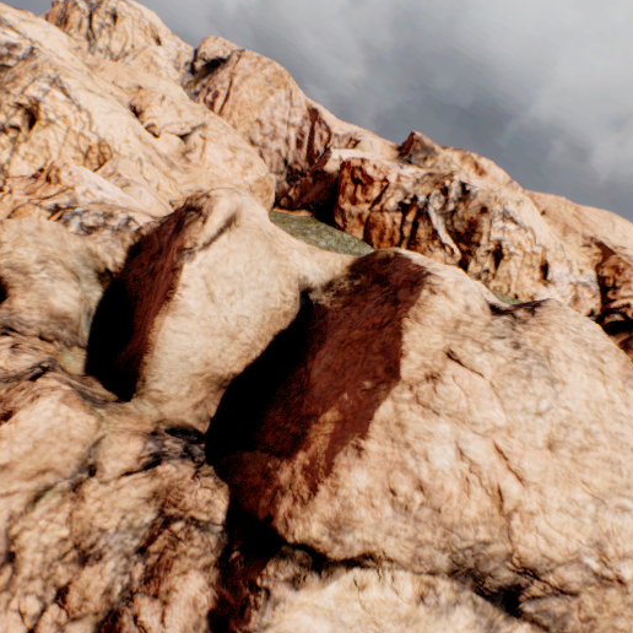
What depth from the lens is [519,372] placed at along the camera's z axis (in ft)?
9.51

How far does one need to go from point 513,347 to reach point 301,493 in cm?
200

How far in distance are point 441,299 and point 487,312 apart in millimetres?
581

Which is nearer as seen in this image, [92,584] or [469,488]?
[469,488]

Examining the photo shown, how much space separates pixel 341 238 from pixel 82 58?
48.1 m

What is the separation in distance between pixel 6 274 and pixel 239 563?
4666 millimetres

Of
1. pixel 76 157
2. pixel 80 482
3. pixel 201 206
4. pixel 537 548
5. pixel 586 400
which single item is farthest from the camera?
pixel 76 157

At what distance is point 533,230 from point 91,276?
60807 mm

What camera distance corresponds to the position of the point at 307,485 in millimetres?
2657

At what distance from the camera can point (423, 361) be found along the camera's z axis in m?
3.03

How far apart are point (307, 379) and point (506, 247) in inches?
2266

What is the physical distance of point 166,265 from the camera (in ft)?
15.6

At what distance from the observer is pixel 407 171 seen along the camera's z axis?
199ft

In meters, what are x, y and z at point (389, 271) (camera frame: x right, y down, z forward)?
(0.94, -0.55, 4.96)

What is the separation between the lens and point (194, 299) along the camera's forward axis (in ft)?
14.0

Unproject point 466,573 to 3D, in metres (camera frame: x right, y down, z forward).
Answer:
(0.97, 1.66, 2.39)

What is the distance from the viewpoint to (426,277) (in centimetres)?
382

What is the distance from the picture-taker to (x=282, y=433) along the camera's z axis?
3.39 meters

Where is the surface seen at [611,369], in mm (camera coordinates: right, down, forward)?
(2468, 448, 3134)

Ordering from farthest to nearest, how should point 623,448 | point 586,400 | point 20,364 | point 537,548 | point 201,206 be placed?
1. point 201,206
2. point 20,364
3. point 586,400
4. point 623,448
5. point 537,548

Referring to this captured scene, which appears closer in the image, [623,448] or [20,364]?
[623,448]

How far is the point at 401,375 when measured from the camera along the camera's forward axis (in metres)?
2.98

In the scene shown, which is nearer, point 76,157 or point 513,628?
point 513,628
